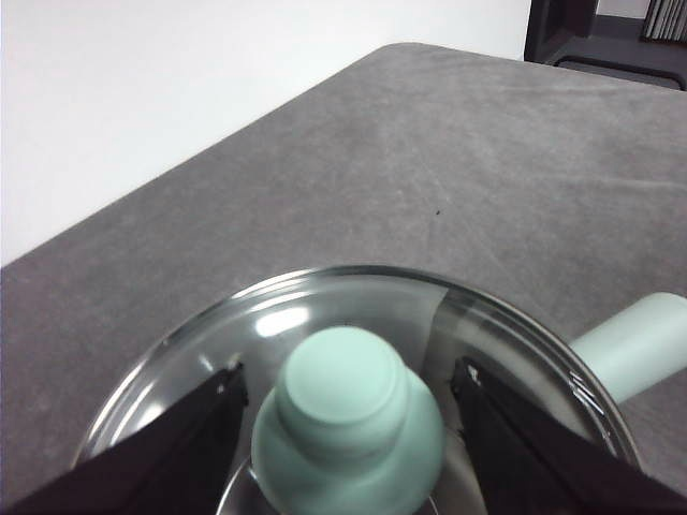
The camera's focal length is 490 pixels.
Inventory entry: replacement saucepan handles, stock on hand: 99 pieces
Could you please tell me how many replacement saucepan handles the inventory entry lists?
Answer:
99 pieces
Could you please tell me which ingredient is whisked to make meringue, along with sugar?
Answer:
Egg whites
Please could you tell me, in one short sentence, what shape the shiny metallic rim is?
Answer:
The rim is round.
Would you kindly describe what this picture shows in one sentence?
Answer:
Two dark gripper fingers are on either side of the mint-green knob of a clear lid with a shiny rim, with a pale green handle sticking out beside it, on a grey surface.
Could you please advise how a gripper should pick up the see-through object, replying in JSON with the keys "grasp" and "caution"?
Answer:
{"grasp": "Close the fingers on both sides of the mint-green knob and lift straight up.", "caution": "Keep it level and move gently, as the clear part looks like glass and could break."}
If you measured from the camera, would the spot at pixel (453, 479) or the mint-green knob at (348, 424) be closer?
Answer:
Going with the mint-green knob at (348, 424).
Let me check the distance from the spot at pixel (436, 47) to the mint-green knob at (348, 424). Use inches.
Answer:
roughly 31.3 inches
